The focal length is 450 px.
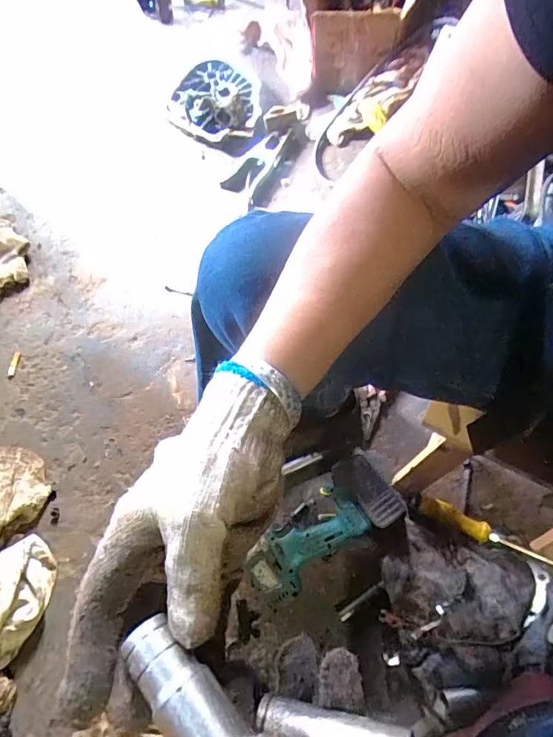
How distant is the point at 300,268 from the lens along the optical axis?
28.6 centimetres

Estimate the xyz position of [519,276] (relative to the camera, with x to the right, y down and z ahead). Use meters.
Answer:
(0.198, -0.075, 0.366)

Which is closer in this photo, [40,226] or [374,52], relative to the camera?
[374,52]

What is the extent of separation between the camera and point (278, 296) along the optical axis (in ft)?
0.94

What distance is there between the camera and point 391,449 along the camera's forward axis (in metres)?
0.74

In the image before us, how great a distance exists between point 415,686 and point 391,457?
0.31m

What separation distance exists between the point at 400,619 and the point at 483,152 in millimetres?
598

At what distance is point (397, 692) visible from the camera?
606mm

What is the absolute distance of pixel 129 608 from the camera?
238 millimetres

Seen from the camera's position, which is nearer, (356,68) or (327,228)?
(327,228)

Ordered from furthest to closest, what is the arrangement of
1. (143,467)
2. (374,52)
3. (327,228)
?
(374,52)
(143,467)
(327,228)

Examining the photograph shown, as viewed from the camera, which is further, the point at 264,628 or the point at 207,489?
the point at 264,628

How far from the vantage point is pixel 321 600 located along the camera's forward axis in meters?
0.65

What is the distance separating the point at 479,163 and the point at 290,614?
0.62 metres

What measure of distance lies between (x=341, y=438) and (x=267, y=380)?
1.642 feet

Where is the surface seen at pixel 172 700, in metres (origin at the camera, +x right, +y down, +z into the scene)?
(-0.047, 0.149, 0.201)

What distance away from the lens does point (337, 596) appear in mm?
651

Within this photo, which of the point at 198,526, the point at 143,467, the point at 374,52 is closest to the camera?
the point at 198,526

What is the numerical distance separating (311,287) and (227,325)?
95 mm

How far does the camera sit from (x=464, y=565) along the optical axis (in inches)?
24.41

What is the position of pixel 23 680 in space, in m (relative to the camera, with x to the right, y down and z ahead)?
(-0.360, 0.444, 0.638)

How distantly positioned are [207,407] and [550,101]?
224 millimetres

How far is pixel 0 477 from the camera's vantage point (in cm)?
72.6
